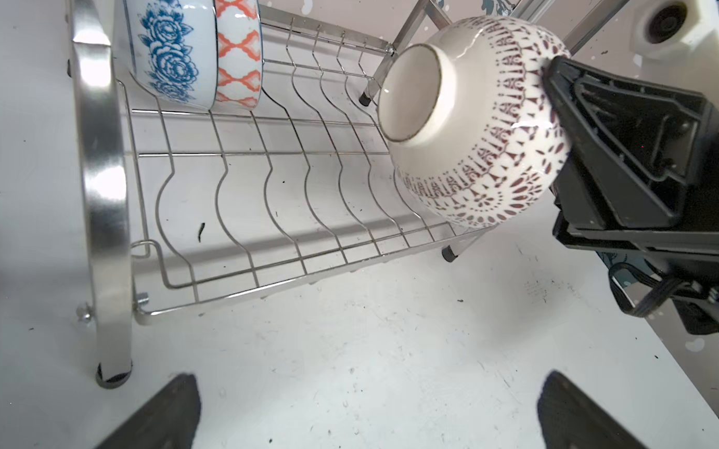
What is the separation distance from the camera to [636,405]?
436mm

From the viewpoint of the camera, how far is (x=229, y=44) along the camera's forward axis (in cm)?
21.2

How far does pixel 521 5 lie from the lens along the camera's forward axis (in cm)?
68.3

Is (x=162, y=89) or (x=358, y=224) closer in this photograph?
(x=162, y=89)

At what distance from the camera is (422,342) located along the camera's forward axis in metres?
0.32

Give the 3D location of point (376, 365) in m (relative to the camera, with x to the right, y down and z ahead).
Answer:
(0.014, 0.102, 0.289)

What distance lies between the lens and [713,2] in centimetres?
17.2

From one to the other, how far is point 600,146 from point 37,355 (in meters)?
0.29

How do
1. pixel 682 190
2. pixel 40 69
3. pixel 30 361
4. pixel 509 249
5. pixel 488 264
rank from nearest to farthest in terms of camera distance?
1. pixel 682 190
2. pixel 30 361
3. pixel 40 69
4. pixel 488 264
5. pixel 509 249

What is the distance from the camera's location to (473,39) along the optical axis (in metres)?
0.16

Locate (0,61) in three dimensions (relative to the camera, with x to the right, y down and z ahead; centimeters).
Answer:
(-26.8, -11.5, 25.7)

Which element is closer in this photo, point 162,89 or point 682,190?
point 682,190

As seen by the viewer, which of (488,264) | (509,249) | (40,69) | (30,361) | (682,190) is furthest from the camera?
(509,249)

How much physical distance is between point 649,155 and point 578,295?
40.7 centimetres

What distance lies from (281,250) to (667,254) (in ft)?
0.82

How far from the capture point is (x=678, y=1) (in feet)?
0.59

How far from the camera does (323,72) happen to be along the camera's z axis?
0.46m

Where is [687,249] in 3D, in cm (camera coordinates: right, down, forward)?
(14.6, 1.0, 15.4)

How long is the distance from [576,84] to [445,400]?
25.0 centimetres

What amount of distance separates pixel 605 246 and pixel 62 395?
0.973ft

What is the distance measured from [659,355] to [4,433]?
27.76 inches

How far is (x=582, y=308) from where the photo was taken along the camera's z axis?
19.28 inches

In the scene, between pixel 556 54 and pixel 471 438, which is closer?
pixel 556 54
